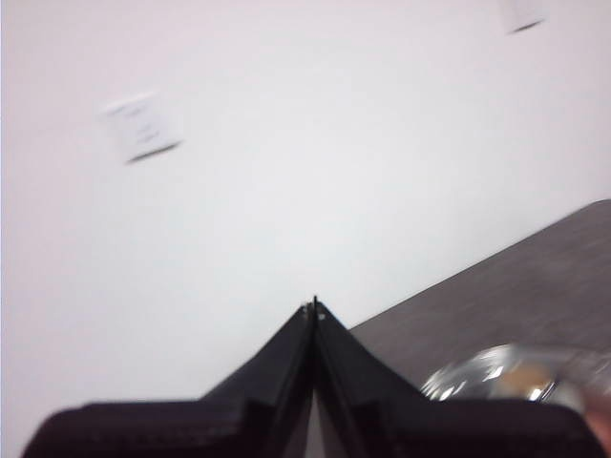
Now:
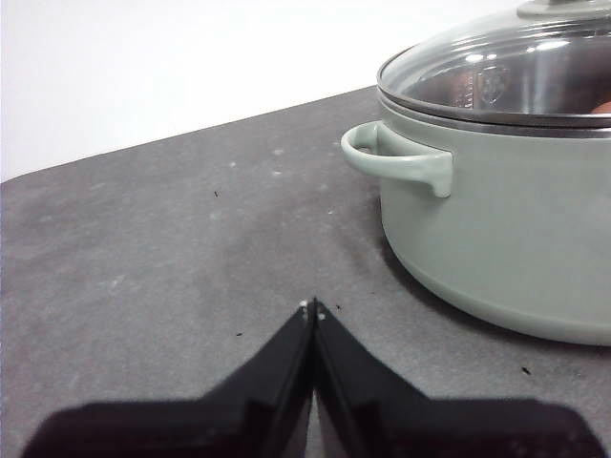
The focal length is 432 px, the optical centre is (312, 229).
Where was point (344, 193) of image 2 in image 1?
out of view
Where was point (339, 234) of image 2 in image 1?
out of view
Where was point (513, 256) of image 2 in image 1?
out of view
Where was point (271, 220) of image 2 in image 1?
out of view
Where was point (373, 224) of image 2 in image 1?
out of view
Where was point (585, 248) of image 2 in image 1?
out of view
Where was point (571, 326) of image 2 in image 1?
out of view
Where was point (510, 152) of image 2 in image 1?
out of view
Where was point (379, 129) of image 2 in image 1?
out of view
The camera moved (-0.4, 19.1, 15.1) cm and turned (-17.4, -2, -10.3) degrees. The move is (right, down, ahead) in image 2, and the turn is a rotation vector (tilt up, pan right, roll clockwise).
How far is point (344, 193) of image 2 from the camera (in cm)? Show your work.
Same point in image 1: out of view, so can't triangulate
Depth: about 46.0 cm
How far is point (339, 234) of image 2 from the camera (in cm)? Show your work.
Same point in image 1: out of view, so can't triangulate
Depth: about 39.4 cm
